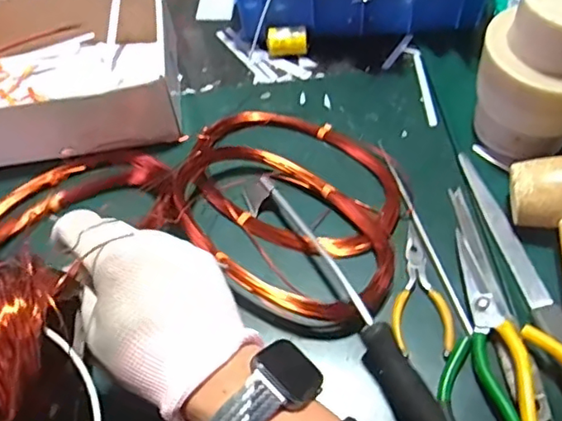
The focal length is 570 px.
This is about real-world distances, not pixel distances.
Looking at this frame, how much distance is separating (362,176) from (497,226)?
13.3 cm

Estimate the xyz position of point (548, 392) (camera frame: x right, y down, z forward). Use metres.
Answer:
(0.198, 0.135, 0.414)

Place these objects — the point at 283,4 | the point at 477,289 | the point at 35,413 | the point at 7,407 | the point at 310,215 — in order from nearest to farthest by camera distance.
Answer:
1. the point at 7,407
2. the point at 35,413
3. the point at 477,289
4. the point at 310,215
5. the point at 283,4

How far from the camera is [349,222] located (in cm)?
51.0

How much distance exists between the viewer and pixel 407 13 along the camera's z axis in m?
0.649

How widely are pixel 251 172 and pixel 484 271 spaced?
0.230 meters

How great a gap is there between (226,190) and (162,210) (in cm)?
7.9

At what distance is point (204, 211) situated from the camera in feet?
1.742

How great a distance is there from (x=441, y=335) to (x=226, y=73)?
1.263ft

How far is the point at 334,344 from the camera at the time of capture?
1.460 ft

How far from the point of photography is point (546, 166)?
45.9cm

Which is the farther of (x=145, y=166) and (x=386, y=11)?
(x=386, y=11)

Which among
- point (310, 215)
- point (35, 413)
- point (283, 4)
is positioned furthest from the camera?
point (283, 4)

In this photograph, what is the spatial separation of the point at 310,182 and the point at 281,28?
22.4 centimetres

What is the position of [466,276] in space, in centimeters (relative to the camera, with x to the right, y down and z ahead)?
(15.2, 5.5, 46.0)

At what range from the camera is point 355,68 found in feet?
2.118

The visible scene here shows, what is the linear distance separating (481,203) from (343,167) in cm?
13.3

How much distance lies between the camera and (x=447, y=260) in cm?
47.7

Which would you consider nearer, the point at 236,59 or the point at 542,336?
the point at 542,336

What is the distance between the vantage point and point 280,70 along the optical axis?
25.55 inches

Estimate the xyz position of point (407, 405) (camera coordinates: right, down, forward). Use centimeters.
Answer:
(8.7, 13.5, 38.9)

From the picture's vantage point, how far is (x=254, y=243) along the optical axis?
506 millimetres

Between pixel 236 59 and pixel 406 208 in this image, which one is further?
pixel 236 59
